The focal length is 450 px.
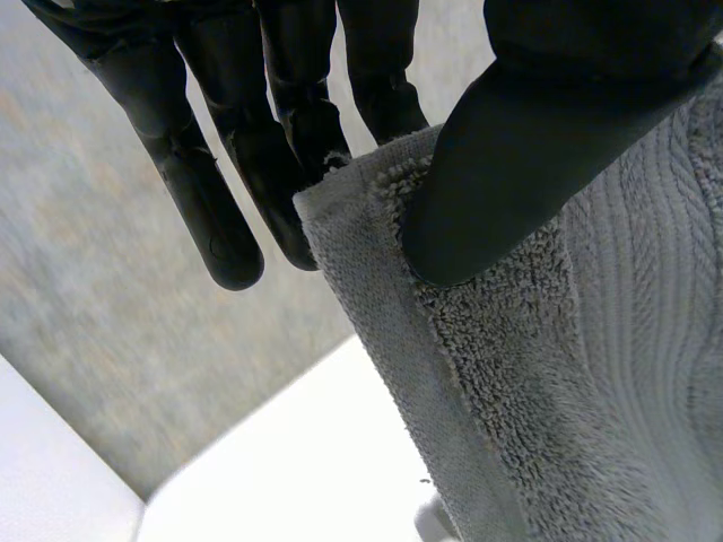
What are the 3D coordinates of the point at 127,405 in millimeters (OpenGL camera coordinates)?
(-375, -209, -701)

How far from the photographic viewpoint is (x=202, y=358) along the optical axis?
2.397 ft

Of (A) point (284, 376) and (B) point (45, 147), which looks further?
(A) point (284, 376)

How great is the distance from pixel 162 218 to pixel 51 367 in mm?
279

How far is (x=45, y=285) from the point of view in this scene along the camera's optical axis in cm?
65.4

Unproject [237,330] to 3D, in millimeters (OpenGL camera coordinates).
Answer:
(-209, -93, -744)

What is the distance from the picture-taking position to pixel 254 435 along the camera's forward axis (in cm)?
68.3

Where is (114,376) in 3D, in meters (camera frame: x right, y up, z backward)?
(-0.390, -0.160, -0.693)

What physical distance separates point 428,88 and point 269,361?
0.567 meters

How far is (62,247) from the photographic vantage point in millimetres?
654

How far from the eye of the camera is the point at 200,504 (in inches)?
23.51

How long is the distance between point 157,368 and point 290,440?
0.265 metres

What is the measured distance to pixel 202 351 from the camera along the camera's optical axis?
28.73 inches

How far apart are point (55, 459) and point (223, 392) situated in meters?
0.240

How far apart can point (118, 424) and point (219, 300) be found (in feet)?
0.819

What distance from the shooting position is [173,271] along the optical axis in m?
0.704

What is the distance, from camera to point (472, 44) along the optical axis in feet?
2.705

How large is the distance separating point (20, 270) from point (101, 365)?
0.179m

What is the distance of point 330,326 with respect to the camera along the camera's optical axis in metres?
0.791
